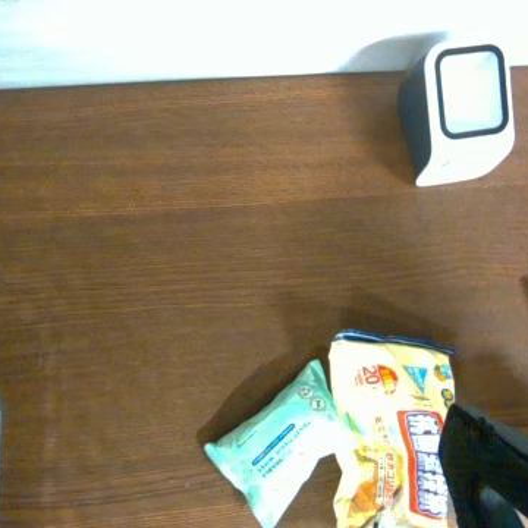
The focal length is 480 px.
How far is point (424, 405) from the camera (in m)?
0.405
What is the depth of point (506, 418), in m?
0.466
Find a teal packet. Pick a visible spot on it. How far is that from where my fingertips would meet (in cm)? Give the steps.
Where the fingertips would meet: at (206, 433), depth ≈ 9.5 cm
Teal packet: at (269, 453), depth ≈ 41.2 cm
Forward = object depth - fingertip depth = 41.2 - 9.5 = 31.7 cm
Right of the fingertips ≈ 5.2 cm
Down from the fingertips ≈ 13.0 cm
Total distance = sqrt(forward^2 + right^2 + down^2) = sqrt(31.7^2 + 5.2^2 + 13.0^2) = 34.7 cm
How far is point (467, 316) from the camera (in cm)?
48.7
